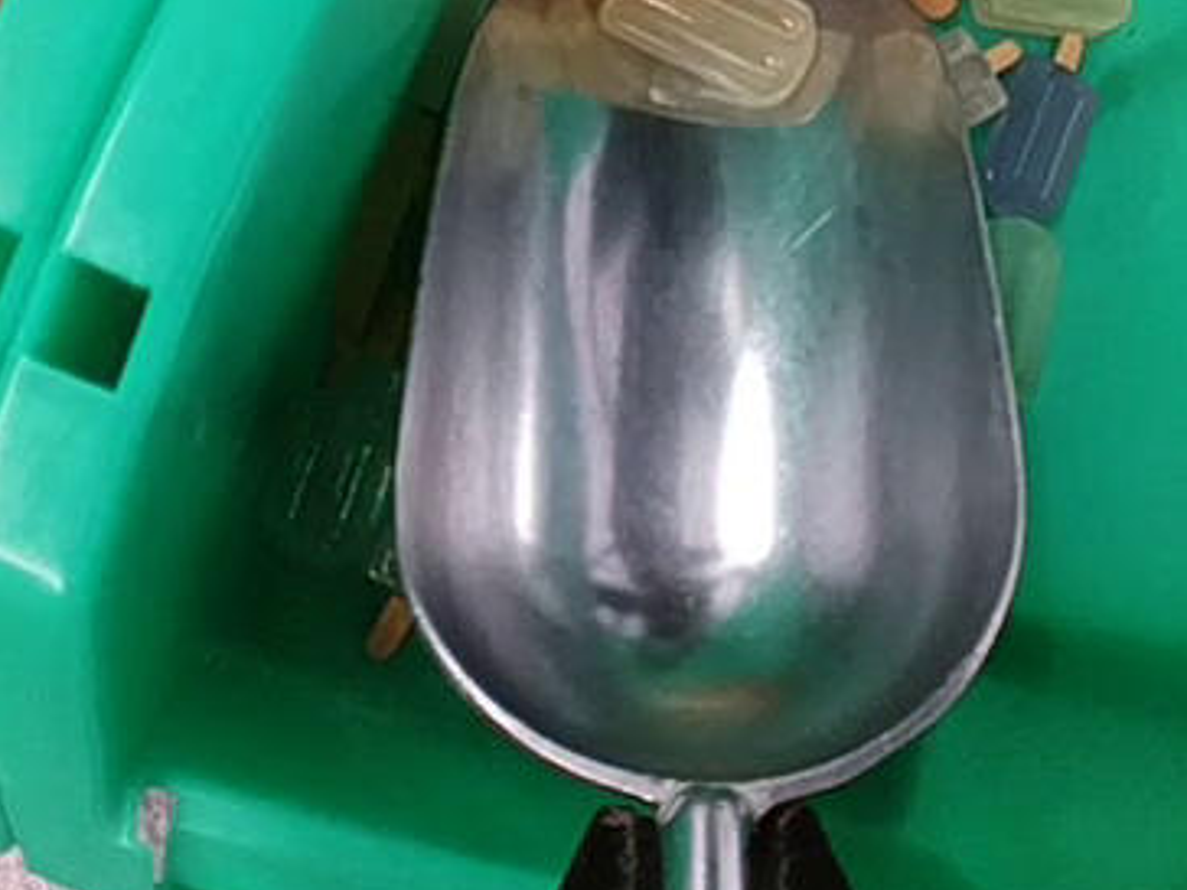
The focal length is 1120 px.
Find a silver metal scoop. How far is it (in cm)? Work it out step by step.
Location: (715, 471)
Edge pixels: (402, 563), (1020, 460)
Apparent size = √((1020 − 402)² + (563 − 460)²) = 627 px
Actual size ≈ 5.7 cm
Distance = focal length × actual size / apparent size = 1120 × 5.7 / 627 = 10.2 cm
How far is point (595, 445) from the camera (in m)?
0.10
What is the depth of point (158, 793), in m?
0.08
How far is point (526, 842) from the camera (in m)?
0.10
